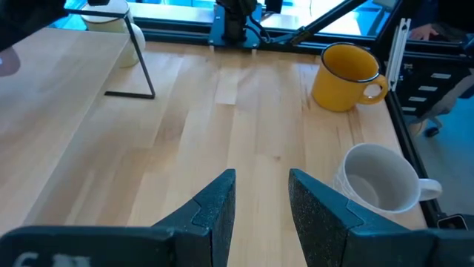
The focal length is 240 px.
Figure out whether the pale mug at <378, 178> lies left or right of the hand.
Right

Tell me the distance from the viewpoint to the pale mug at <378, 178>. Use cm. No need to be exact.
Approx. 38 centimeters

